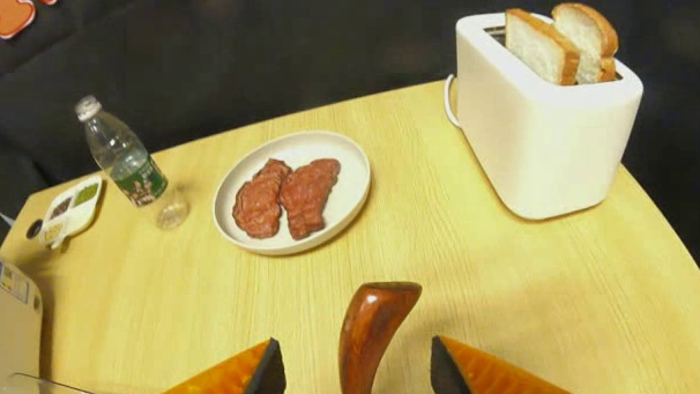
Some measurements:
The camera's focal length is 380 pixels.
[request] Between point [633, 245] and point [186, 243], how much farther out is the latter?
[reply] 0.164 meters
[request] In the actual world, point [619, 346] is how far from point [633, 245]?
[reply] 0.121 meters
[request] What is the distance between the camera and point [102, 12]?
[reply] 0.440 meters
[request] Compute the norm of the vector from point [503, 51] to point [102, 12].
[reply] 0.609 meters
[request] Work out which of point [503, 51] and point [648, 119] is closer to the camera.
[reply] point [503, 51]
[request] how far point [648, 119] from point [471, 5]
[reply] 0.430 meters
